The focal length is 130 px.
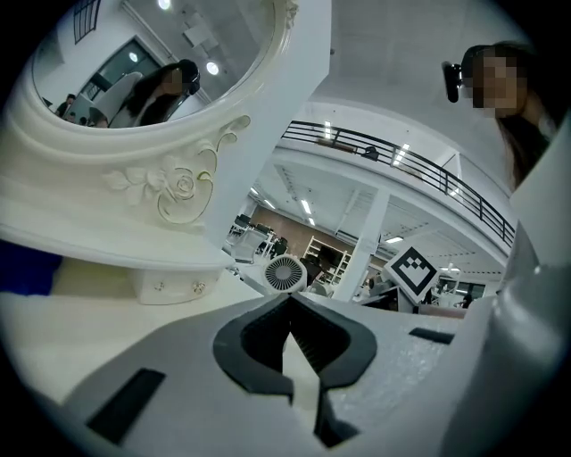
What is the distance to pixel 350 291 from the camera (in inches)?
72.13

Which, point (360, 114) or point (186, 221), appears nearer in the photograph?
point (186, 221)

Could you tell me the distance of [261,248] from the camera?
5364 millimetres

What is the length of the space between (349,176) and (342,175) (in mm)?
127

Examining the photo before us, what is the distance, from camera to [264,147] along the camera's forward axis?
45.0 centimetres

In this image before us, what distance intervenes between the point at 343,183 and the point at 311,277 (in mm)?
2012

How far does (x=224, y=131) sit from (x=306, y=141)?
3130mm

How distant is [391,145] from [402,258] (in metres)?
3.449

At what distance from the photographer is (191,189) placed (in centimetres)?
23.6

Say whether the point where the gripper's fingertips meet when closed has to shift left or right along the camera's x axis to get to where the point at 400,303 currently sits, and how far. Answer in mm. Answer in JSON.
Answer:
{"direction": "right", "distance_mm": 126}

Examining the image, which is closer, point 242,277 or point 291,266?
point 291,266

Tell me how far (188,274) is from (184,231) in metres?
0.134

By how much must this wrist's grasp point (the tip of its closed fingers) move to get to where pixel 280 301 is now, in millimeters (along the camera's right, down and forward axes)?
(-12, 1, -19)

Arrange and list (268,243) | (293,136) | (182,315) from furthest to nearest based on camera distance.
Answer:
(268,243) → (293,136) → (182,315)

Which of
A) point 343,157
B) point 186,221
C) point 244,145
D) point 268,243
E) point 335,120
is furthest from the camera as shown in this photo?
point 268,243

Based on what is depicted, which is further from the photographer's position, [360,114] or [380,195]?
[360,114]

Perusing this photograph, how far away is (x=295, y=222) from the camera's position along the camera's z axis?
211.88 inches

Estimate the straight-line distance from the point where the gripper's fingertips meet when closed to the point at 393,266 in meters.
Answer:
0.136

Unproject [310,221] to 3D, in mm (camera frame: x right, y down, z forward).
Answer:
(907, -198, 5196)

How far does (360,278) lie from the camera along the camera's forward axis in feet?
5.986

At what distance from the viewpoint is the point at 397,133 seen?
2.699m

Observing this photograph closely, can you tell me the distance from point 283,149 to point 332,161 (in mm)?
1079

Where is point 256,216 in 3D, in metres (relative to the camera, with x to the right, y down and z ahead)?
(-1.338, -0.462, 5.859)

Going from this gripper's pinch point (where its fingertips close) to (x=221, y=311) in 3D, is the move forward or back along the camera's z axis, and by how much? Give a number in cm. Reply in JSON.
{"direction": "back", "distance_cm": 3.7}

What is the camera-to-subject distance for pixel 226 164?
32.6 centimetres

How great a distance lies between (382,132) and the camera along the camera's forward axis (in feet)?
9.848

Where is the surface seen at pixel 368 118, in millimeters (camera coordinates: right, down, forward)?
(2333, -3127, 2900)
